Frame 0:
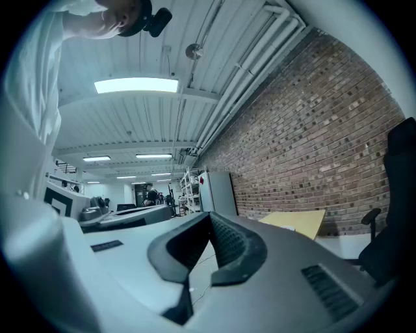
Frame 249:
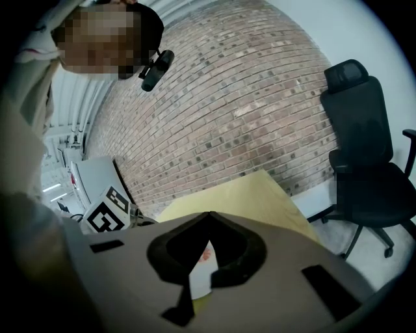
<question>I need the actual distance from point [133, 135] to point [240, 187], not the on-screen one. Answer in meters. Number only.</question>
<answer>1.14</answer>
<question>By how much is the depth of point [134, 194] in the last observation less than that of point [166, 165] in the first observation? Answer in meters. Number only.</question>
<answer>2.84</answer>
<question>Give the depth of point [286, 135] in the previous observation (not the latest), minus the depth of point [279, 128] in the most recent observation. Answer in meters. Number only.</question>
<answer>0.46</answer>
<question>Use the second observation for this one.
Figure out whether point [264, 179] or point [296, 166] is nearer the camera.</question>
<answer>point [264, 179]</answer>
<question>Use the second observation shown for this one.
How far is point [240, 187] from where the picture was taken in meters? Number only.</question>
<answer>0.40</answer>
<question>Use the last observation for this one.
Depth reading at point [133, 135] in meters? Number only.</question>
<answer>0.88</answer>
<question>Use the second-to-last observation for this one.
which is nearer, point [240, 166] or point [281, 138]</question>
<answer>point [281, 138]</answer>
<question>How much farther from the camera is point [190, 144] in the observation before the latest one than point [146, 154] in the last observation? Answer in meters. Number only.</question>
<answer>2.46</answer>
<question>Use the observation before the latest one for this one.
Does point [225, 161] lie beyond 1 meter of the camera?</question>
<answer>Yes</answer>
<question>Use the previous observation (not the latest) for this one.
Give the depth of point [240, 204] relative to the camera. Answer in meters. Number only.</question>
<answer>1.85</answer>
